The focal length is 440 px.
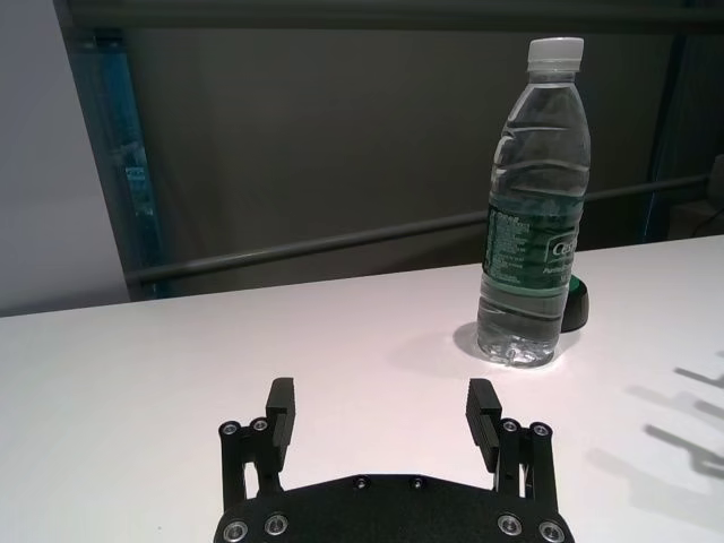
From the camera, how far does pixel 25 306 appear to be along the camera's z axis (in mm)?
448

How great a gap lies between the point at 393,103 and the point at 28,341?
71.5 cm

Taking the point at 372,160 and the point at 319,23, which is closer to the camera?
the point at 319,23

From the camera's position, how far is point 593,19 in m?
0.76

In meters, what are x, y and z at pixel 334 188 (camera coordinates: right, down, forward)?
(-0.048, -0.165, 0.892)

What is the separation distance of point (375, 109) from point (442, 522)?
0.85 m

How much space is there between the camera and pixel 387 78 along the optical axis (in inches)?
33.34

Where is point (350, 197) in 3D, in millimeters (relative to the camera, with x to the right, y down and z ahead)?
(-17, -150, 911)

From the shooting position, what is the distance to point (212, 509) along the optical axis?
227 millimetres

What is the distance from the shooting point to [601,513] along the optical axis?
0.22m

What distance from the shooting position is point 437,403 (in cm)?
29.8

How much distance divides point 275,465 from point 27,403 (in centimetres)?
27.9

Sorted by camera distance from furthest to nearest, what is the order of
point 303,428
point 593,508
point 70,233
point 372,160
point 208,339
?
point 372,160, point 70,233, point 208,339, point 303,428, point 593,508

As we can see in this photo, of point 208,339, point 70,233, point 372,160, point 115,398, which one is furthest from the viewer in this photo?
point 372,160

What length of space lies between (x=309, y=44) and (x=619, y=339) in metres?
0.69

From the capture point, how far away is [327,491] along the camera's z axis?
0.10 m

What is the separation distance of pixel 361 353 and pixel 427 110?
2.233 feet

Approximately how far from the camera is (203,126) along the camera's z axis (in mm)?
770

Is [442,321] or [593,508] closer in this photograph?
[593,508]

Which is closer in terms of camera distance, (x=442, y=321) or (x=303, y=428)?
(x=303, y=428)

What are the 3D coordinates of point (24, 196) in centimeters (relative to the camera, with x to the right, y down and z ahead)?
(-31.5, -7.0, 41.4)

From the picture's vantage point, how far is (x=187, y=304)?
1.468ft

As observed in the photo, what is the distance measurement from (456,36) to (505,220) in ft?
2.33
